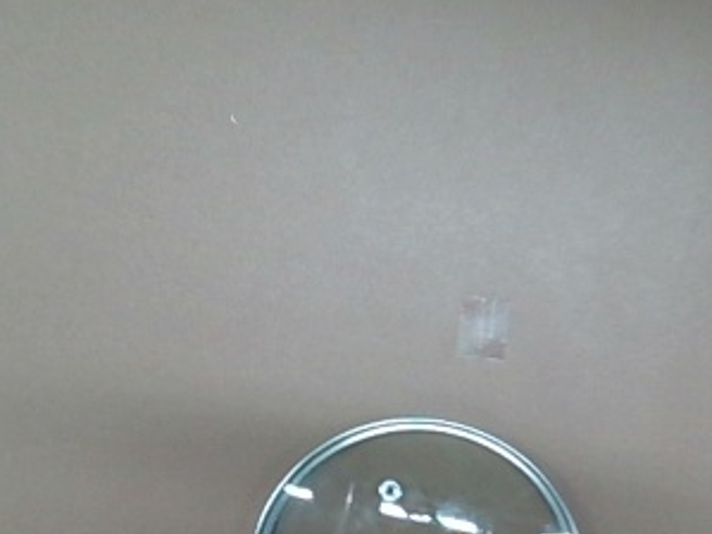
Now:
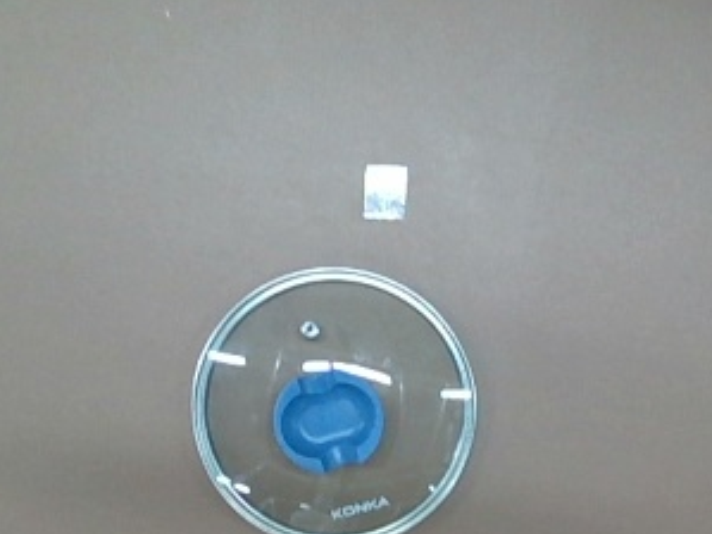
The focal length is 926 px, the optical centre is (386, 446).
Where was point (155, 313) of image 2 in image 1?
[209, 462]
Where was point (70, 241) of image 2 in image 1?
[113, 378]
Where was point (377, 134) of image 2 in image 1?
[475, 260]
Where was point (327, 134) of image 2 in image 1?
[415, 259]
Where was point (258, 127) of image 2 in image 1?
[334, 250]
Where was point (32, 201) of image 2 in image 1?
[71, 331]
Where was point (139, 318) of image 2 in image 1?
[190, 467]
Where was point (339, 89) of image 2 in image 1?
[431, 207]
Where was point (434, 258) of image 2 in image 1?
[539, 406]
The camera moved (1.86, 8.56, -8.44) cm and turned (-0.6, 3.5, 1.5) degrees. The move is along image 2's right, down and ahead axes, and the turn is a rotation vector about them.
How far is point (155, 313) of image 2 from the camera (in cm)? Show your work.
In image 1: (209, 462)
Lens distortion: small
Corrected for the turn = (209, 462) rotated by (0.6, -3.5, -1.5) degrees = (150, 458)
Shift in y = 458 - 313 = 145 px
Pixels from centre = 458 - 446 = 12 px
Depth = (focal length * move down - pixels from centre * move ahead) / shift = (926 * 8.56 - 12 * (-8.44)) / 145 = (7926.56 - (-101.28)) / 145 = 8027.84 / 145 = 55.4 cm
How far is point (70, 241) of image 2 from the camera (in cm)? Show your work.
In image 1: (113, 378)
Lens distortion: small
Corrected for the turn = (113, 378) rotated by (0.6, -3.5, -1.5) degrees = (48, 375)
Shift in y = 375 - 241 = 134 px
Pixels from centre = 375 - 446 = -71 px
Depth = (focal length * move down - pixels from centre * move ahead) / shift = (926 * 8.56 - (-71) * (-8.44)) / 134 = (7926.56 - 599.24) / 134 = 7327.32 / 134 = 54.7 cm
